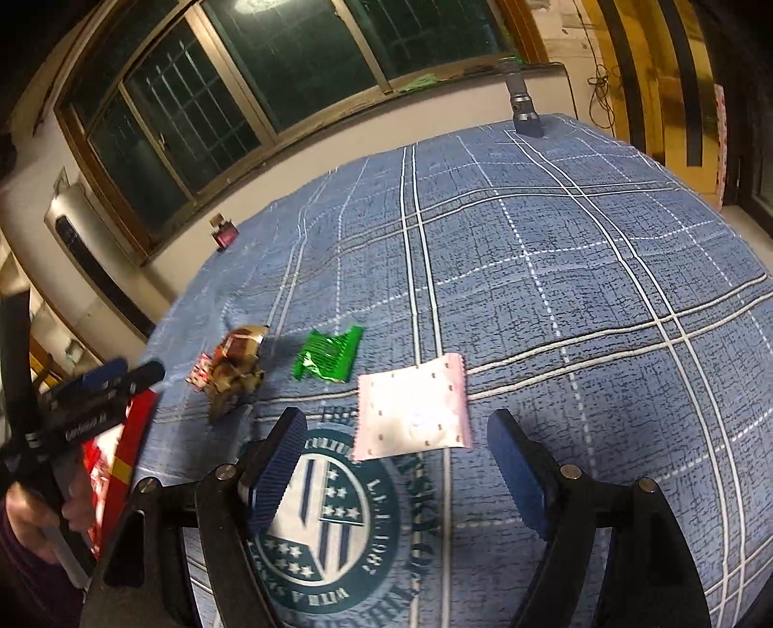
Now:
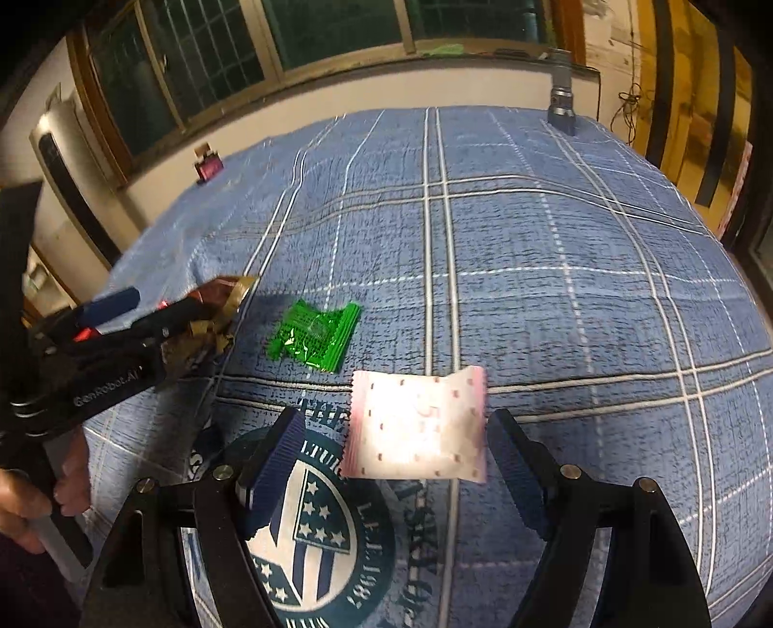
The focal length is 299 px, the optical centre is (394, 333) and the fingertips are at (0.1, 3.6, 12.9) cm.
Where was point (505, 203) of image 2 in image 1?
[468, 216]
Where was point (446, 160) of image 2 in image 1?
[418, 192]
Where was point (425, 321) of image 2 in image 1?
[413, 328]
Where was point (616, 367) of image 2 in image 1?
[585, 327]
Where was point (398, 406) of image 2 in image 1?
[392, 395]
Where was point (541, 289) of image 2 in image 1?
[506, 278]
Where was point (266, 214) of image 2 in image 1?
[282, 269]
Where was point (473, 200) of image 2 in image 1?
[442, 221]
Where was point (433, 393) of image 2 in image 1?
[417, 379]
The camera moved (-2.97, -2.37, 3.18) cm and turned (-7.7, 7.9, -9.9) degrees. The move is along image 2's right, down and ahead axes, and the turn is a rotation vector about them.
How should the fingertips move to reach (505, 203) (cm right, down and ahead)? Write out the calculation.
Same point in image 1: (468, 216)
Lens distortion: too large to triangulate
Depth ≈ 18.8 cm
Right of the camera ≈ 7.9 cm
Down from the camera ≈ -9.3 cm
Offset = (right, down, depth) - fingertips = (7.9, -9.3, 18.8) - (0.1, 3.6, 12.9) = (7.8, -12.9, 5.9) cm
Would the fingertips close on that exact spot? no
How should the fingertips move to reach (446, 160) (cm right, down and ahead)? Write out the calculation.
Same point in image 1: (418, 192)
Lens distortion: significant, but it mostly cancels in the depth
Without the rotation = (418, 192) rotated by (7.7, -7.9, 9.9) degrees = (406, 144)
Shift in x = 406 - 446 = -40 px
Pixels from centre = 406 - 394 = 12 px
Depth = (focal length · move right - pixels from centre · move ahead) / shift = (299 · (-2.97) - 12 · 3.18) / (-40) = (-888.03 - 38.16) / (-40) = -926.19 / (-40) = 23.2 cm
Right of the camera ≈ 4.6 cm
Down from the camera ≈ -15.5 cm
Offset = (right, down, depth) - fingertips = (4.6, -15.5, 23.2) - (0.1, 3.6, 12.9) = (4.5, -19.1, 10.3) cm
Would the fingertips close on that exact spot? no
